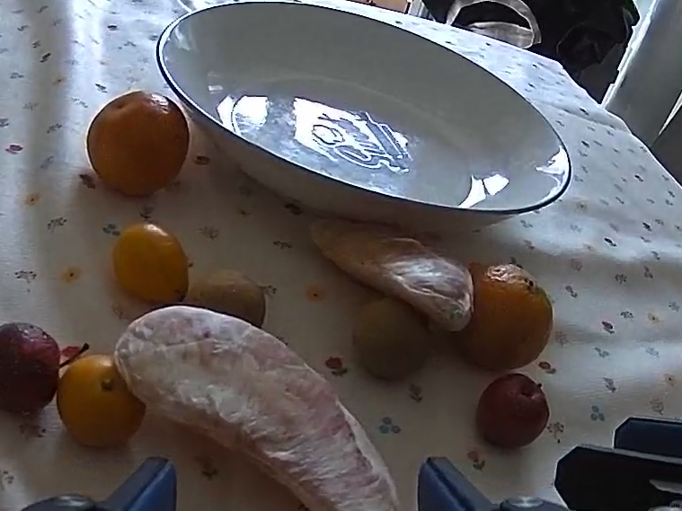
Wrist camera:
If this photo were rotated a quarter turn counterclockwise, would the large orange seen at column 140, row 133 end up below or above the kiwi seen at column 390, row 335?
below
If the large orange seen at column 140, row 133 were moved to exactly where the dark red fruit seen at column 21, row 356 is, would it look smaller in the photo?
no
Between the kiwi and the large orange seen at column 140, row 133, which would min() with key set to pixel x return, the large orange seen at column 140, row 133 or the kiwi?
the large orange
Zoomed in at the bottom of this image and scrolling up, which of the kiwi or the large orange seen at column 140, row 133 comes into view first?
the kiwi
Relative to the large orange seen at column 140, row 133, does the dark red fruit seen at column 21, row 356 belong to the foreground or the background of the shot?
the foreground
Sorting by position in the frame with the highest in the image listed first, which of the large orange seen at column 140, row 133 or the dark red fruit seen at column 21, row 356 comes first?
the large orange
